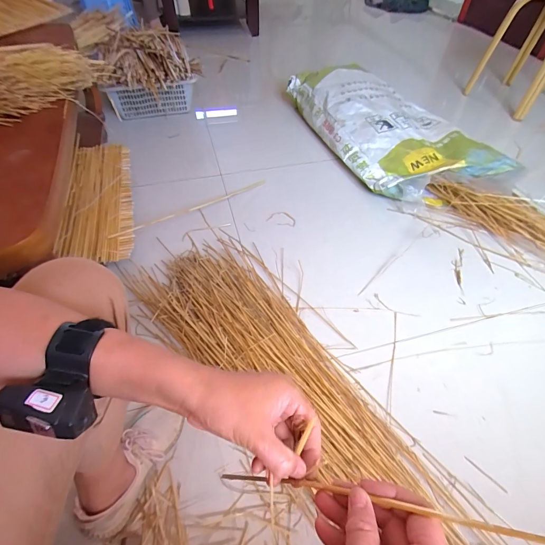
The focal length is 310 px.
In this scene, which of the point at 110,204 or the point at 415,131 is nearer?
the point at 110,204

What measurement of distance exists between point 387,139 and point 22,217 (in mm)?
1147

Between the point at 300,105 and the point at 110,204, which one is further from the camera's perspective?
the point at 300,105

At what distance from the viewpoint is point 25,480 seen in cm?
32.2

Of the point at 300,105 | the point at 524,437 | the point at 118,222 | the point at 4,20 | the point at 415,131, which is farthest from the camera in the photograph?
the point at 300,105

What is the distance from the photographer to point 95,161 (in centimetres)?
106.5

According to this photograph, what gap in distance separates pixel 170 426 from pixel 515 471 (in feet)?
2.198

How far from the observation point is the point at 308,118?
4.619 feet

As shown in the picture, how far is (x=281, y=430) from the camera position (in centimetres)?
28.7

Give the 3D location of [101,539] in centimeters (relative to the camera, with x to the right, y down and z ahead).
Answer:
(-28.3, 44.2, 52.0)

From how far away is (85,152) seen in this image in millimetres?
1071

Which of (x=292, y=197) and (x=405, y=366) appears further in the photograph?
(x=292, y=197)

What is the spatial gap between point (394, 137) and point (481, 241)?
0.488 meters

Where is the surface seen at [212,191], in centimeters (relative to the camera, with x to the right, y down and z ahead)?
(-22.4, -30.1, 117.7)

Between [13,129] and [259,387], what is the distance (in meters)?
0.784

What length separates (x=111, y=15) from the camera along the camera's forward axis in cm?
149.4

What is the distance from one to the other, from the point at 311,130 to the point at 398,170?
50.4 centimetres

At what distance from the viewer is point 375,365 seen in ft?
2.417

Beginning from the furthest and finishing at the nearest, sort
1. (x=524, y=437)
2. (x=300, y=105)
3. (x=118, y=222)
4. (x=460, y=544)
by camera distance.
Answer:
(x=300, y=105)
(x=118, y=222)
(x=524, y=437)
(x=460, y=544)

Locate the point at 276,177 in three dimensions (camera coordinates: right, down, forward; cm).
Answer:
(1.5, -35.1, 116.6)

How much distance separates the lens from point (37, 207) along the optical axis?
1.646 feet

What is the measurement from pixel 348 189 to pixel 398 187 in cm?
16.7

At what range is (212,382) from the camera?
10.33 inches
